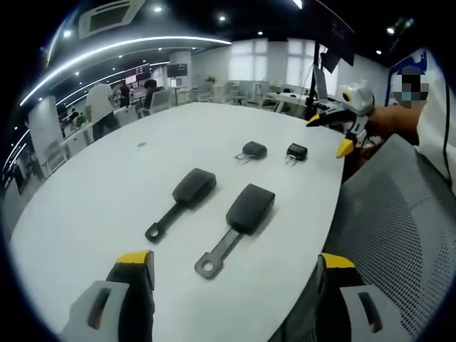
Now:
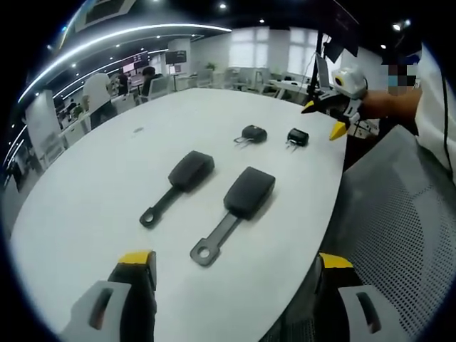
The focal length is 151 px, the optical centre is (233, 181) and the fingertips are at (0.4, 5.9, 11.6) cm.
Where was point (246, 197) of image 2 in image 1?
[248, 213]
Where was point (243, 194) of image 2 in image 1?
[244, 210]
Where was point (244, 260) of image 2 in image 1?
[246, 273]
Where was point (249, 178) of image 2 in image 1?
[250, 195]
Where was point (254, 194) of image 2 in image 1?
[255, 210]
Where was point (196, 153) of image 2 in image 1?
[199, 171]
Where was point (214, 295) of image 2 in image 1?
[218, 305]
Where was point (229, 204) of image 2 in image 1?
[231, 220]
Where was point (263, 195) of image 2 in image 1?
[264, 211]
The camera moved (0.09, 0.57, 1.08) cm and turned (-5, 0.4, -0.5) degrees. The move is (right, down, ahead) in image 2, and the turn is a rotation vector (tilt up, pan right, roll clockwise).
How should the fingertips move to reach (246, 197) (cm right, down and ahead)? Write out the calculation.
Match in image 1: (248, 213)
Lens distortion: small
With the camera's turn undone = (248, 213) rotated by (5, -0.4, 0.5) degrees = (247, 200)
Parallax in y = 200 − 197 = 3 px, too small to triangulate
Depth ≈ 20.1 cm
Right of the camera = (x − centre x) × depth / focal length = (246 − 233) × 20.1 / 151 = 1.7 cm
Down from the camera = (y − centre y) × depth / focal length = (197 − 181) × 20.1 / 151 = 2.1 cm
Offset = (right, down, depth) − fingertips = (1.7, 2.1, 20.1) − (0.4, 5.9, 11.6) = (1.3, -3.8, 8.5) cm
Between the fingers? no
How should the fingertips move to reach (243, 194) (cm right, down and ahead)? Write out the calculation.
Match in image 1: (244, 210)
Lens distortion: small
With the camera's turn undone = (244, 210) rotated by (5, -0.4, 0.5) degrees = (243, 197)
Parallax in y = 197 − 194 = 3 px, too small to triangulate
Depth ≈ 20.4 cm
Right of the camera = (x − centre x) × depth / focal length = (243 − 233) × 20.4 / 151 = 1.4 cm
Down from the camera = (y − centre y) × depth / focal length = (194 − 181) × 20.4 / 151 = 1.8 cm
Offset = (right, down, depth) − fingertips = (1.4, 1.8, 20.4) − (0.4, 5.9, 11.6) = (1.0, -4.1, 8.8) cm
Between the fingers? no
